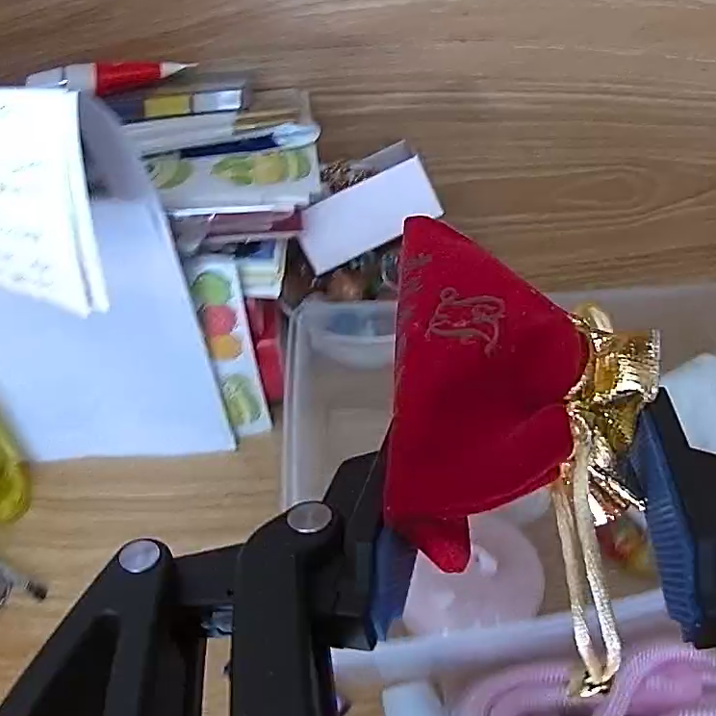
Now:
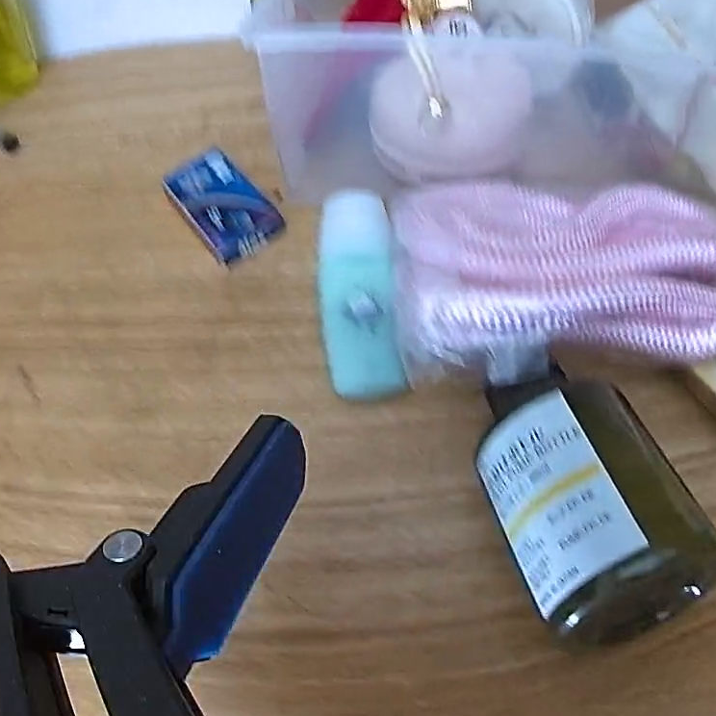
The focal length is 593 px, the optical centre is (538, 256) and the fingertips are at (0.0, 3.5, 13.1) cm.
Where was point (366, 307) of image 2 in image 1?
out of view
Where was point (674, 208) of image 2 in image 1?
[680, 658]
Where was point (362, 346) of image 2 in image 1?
out of view
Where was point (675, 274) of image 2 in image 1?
out of view
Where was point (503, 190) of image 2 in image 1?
[538, 680]
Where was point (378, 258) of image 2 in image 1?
out of view
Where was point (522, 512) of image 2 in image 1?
out of view
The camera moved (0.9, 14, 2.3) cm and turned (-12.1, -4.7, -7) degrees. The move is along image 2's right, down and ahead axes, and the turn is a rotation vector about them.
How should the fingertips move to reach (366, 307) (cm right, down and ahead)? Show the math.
In image 1: out of view, so can't triangulate
Depth ≈ 16.6 cm
Right of the camera ≈ -5.0 cm
Down from the camera ≈ 1.5 cm
Offset = (right, down, depth) - fingertips = (-5.0, 1.5, 16.6) - (0.0, 3.5, 13.1) = (-5.0, -2.0, 3.5) cm
Between the fingers? no
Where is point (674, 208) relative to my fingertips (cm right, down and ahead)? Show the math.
In image 1: (680, 658)
Lens distortion: too large to triangulate
Depth ≈ 19.4 cm
Right of the camera = (x - centre x) · depth / focal length = (674 - 538) · 19.4 / 593 = 4.4 cm
Down from the camera = (y - centre y) · depth / focal length = (208 - 256) · 19.4 / 593 = -1.6 cm
Offset = (right, down, depth) - fingertips = (4.4, -1.6, 19.4) - (0.0, 3.5, 13.1) = (4.4, -5.1, 6.3) cm
Between the fingers? no
